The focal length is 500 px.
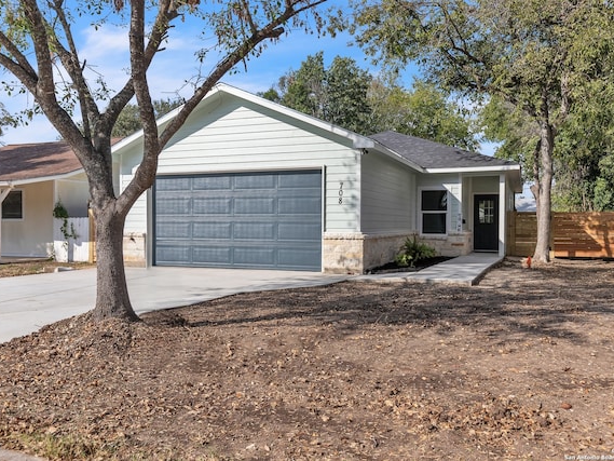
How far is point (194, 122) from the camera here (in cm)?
1261

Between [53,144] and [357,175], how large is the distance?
1536cm

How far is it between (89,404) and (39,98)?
3.34 m

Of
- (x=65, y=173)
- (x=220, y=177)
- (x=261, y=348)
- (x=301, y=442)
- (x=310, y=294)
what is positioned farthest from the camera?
(x=65, y=173)

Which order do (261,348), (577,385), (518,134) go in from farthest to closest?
(518,134), (261,348), (577,385)

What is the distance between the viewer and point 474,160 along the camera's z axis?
15551mm

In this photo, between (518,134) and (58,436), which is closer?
(58,436)

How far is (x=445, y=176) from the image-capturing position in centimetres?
1583

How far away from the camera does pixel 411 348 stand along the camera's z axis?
198 inches

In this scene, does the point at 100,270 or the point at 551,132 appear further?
the point at 551,132

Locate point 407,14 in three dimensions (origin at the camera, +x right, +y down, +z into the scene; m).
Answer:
(2.68, -5.77, 13.22)

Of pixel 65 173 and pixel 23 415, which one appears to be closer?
pixel 23 415

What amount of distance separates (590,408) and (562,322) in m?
2.92

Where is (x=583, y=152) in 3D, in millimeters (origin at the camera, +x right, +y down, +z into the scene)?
(12377, -3481, 22067)

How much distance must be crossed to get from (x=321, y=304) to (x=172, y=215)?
23.2 ft

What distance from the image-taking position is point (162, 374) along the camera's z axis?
431cm

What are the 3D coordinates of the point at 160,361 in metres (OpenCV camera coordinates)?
(-1.36, 1.21, 4.61)

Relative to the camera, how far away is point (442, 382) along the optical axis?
4.02m

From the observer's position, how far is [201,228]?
12840 mm

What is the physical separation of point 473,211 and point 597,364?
14.1 metres

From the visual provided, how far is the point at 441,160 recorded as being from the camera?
16.1 m

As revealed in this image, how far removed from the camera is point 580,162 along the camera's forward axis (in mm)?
24540

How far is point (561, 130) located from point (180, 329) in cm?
1926
